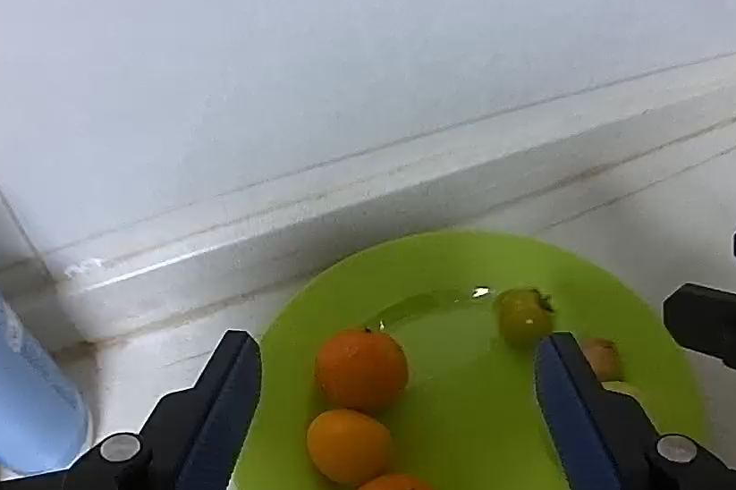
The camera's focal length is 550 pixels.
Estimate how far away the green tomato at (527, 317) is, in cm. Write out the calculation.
True span ≈ 2.8 cm
Edge pixels: (498, 325), (553, 311)
Apparent span = √((553 − 498)² + (325 − 311)²) = 57 px
Distance = focal length × true span ÷ apparent span = 550 × 2.8 ÷ 57 = 27.0 cm
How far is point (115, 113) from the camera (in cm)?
21.4
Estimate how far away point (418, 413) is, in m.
0.244
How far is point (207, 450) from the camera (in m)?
0.082
